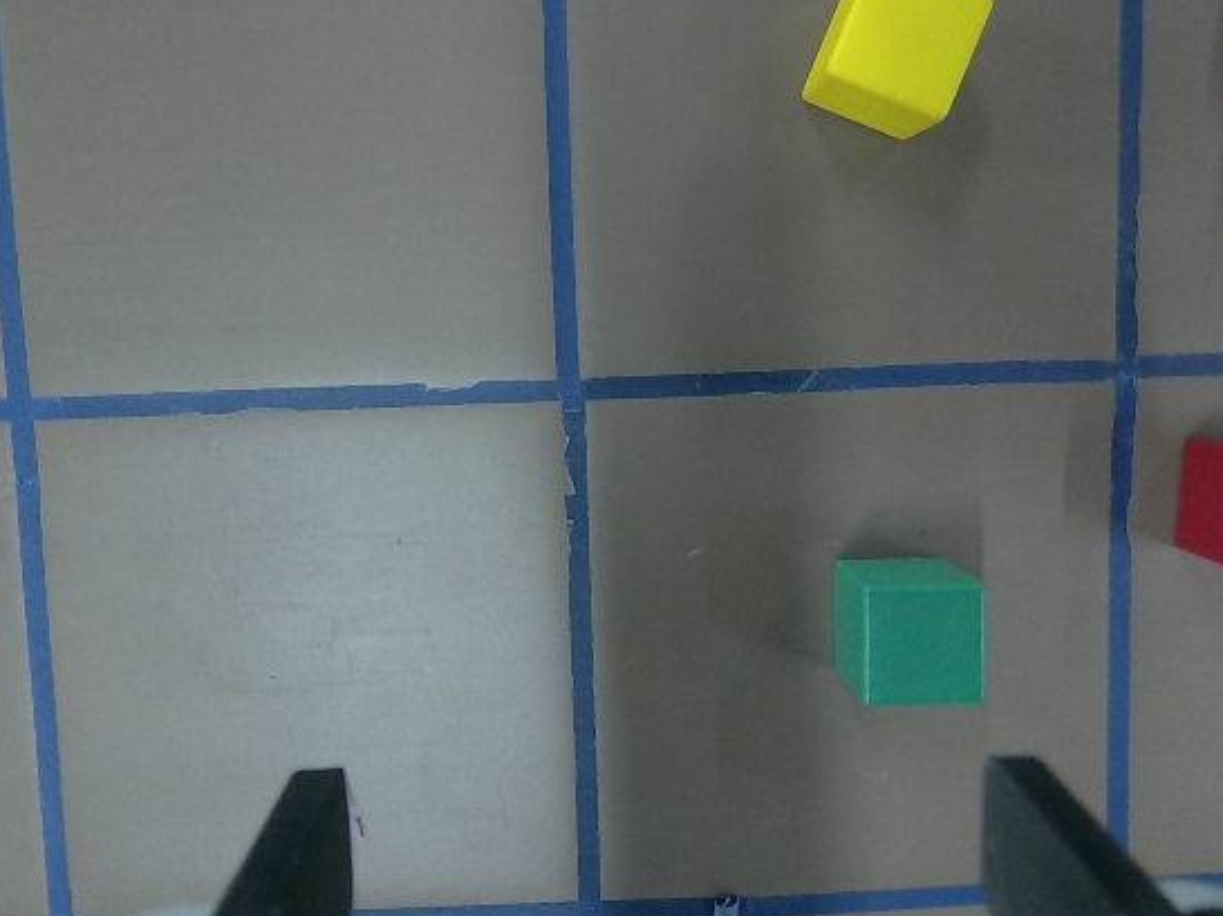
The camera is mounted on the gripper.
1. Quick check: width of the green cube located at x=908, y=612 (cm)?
6.1 centimeters
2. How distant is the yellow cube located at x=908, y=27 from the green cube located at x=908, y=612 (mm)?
225 millimeters
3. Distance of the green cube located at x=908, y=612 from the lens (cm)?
41.1 centimeters
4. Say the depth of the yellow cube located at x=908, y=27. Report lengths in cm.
38.8 centimeters
